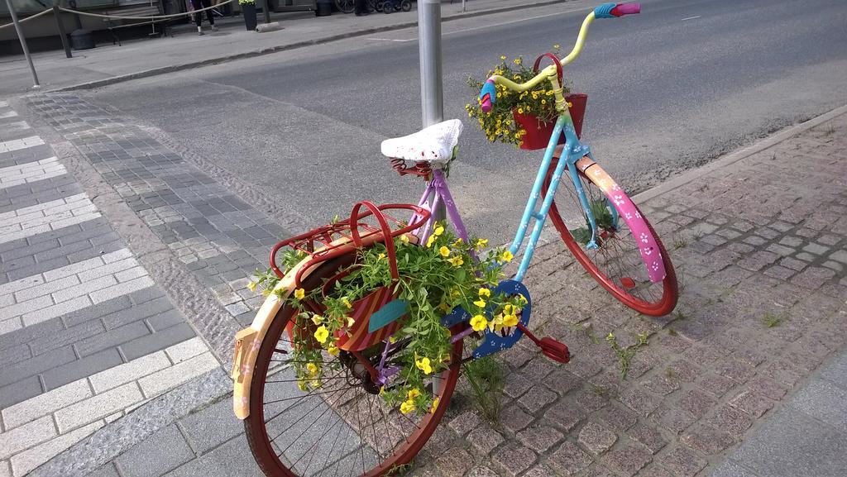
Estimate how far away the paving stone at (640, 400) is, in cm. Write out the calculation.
Edges: (620, 396), (658, 406)
Real span ≈ 17.9 cm
Span in pixels = sqrt((658 - 620)^2 + (406 - 396)^2) = 39 px
Focal length ≈ 620 px
Depth = focal length * real span / span in pixels = 620 * 17.9 / 39 = 284.6 cm
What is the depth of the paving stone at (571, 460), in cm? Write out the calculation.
Edges: (581, 448), (557, 473)
Real span ≈ 13.9 cm
Span in pixels = sqrt((581 - 557)^2 + (473 - 448)^2) = 35 px
Depth = focal length * real span / span in pixels = 620 * 13.9 / 35 = 246.2 cm
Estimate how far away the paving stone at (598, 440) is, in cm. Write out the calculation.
Edges: (583, 426), (611, 447)
Real span ≈ 14.6 cm
Span in pixels = sqrt((611 - 583)^2 + (447 - 426)^2) = 35 px
Depth = focal length * real span / span in pixels = 620 * 14.6 / 35 = 258.6 cm
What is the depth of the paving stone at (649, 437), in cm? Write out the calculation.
Edges: (634, 427), (662, 448)
Real span ≈ 14.8 cm
Span in pixels = sqrt((662 - 634)^2 + (448 - 427)^2) = 35 px
Depth = focal length * real span / span in pixels = 620 * 14.8 / 35 = 262.2 cm
